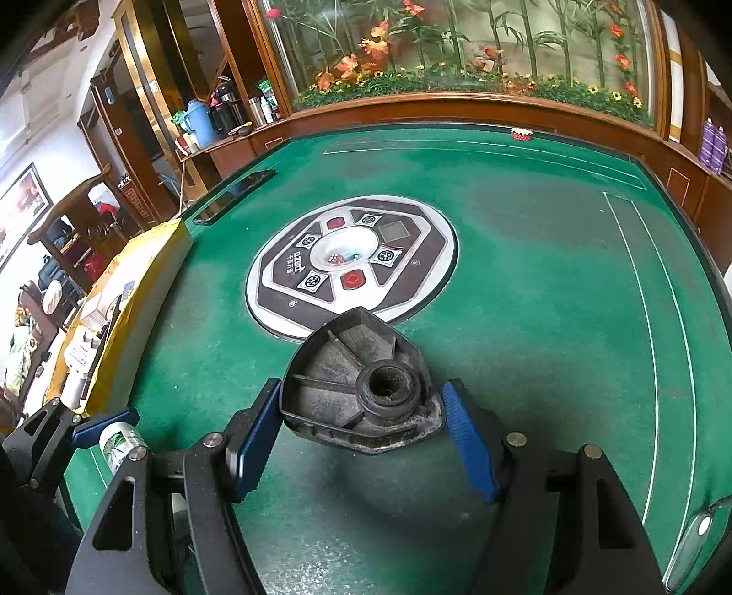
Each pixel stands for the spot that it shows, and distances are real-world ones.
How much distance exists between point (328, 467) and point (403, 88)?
4.330 feet

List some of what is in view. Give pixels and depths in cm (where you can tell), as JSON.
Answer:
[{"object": "round dice panel", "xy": [352, 261], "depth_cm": 23.1}, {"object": "tray", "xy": [151, 270], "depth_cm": 24.6}, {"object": "black phone", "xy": [236, 195], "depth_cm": 40.7}, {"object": "bottle", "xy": [119, 442]}, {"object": "green table", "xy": [549, 284], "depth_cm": 17.2}]

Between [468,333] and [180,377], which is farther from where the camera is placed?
[180,377]

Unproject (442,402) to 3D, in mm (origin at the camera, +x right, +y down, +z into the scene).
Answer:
(32, 38, 108)

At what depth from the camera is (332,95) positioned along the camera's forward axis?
1.066 m

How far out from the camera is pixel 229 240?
0.321m

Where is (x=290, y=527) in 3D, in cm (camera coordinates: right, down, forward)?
(-3.8, 11.3, 10.9)

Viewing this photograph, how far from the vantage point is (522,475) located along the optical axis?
5.6 cm

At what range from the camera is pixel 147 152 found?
244.5cm

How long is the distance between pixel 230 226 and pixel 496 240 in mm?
331

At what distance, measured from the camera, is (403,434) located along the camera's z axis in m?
0.103

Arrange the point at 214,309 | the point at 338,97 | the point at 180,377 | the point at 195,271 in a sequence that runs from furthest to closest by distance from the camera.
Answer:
the point at 338,97 > the point at 195,271 > the point at 214,309 > the point at 180,377

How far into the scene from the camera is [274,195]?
1.243ft

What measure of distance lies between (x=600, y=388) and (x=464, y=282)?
11.9 centimetres

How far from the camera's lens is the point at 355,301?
0.201 metres

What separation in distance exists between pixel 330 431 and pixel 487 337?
4.29 inches

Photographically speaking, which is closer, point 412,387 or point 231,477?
point 231,477

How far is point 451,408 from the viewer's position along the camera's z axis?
10.0 cm
